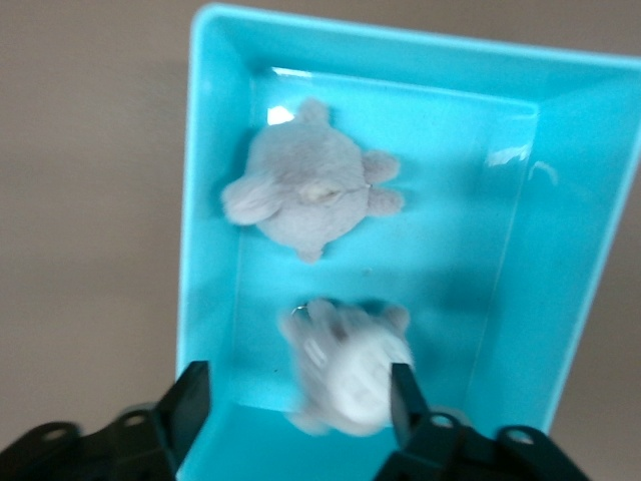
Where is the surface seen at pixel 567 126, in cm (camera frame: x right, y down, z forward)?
(16.6, -8.0, 26.1)

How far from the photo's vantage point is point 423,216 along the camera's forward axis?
0.316 metres

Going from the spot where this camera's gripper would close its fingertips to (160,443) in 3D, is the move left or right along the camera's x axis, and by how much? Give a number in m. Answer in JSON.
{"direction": "left", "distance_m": 0.033}

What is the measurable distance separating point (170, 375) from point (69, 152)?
0.696 ft

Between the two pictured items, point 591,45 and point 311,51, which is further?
point 591,45

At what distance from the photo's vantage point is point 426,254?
323 mm

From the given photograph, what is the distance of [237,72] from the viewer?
0.260 meters

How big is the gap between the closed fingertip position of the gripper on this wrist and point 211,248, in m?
0.133

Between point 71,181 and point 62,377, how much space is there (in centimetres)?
18.8

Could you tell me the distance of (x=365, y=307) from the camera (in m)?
0.337

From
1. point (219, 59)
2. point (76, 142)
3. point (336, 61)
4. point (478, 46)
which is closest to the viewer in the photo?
point (478, 46)

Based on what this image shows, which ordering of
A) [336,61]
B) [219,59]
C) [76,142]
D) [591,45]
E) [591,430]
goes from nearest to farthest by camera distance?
[219,59], [336,61], [591,45], [76,142], [591,430]

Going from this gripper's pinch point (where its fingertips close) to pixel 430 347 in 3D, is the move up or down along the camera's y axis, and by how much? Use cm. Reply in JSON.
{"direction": "down", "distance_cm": 2.9}

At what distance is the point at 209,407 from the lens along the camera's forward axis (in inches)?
6.14

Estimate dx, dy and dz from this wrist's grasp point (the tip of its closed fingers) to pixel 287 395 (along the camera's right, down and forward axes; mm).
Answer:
(-23, 78, 197)

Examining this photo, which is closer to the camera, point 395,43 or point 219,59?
point 395,43

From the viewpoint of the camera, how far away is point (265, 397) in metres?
0.363

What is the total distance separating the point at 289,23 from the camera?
7.62 inches

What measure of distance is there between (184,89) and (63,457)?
268mm

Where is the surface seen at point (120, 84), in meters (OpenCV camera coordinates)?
(-0.157, -0.124, 0.298)

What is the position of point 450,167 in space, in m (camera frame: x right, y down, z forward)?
(0.100, -0.061, 0.305)

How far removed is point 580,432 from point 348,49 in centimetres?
39.1

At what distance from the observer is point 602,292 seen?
32.7 cm

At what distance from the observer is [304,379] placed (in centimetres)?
28.8

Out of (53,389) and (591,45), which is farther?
(53,389)

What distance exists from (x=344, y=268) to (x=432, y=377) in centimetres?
13.1

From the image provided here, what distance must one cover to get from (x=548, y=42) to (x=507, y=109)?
53 millimetres
